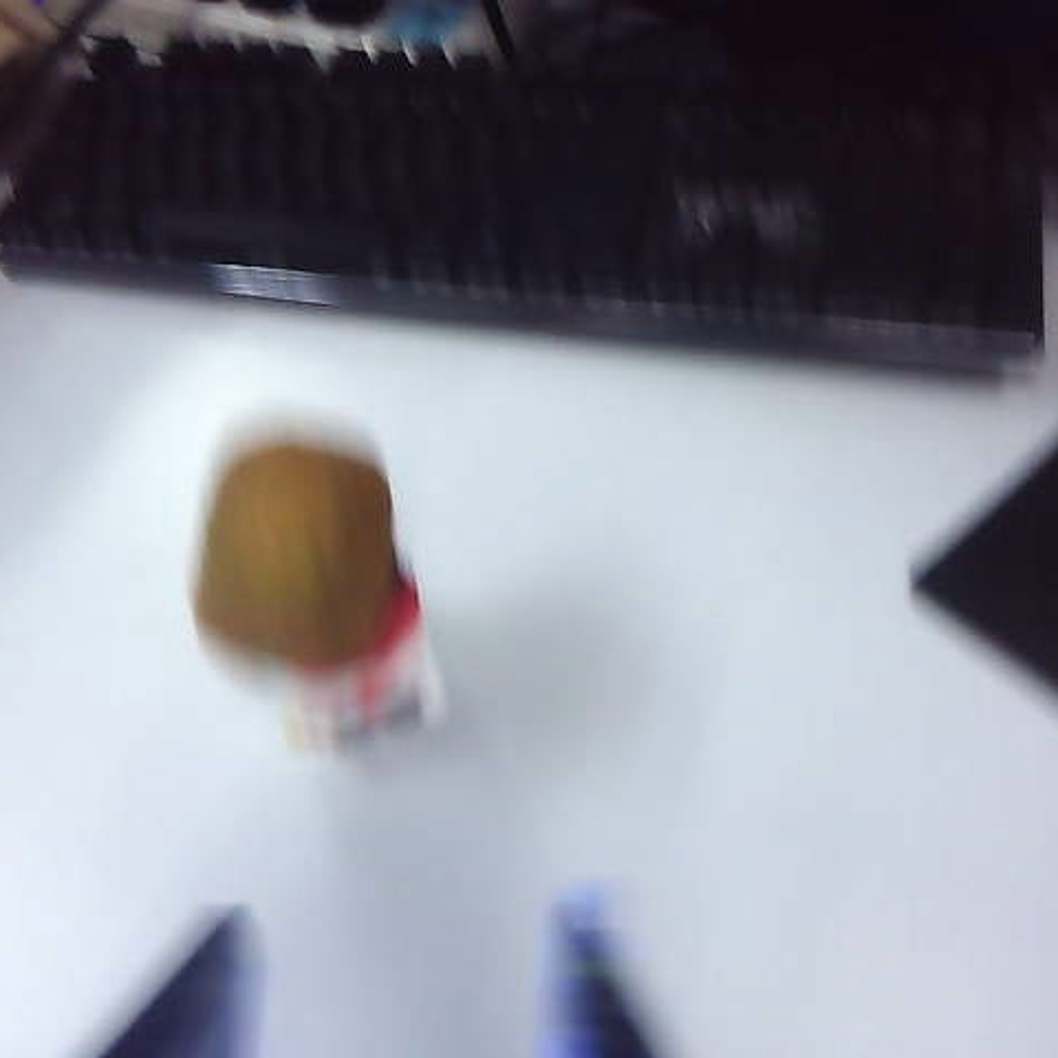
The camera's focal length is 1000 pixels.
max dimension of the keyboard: 0.421 meters
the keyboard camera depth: 0.398 meters
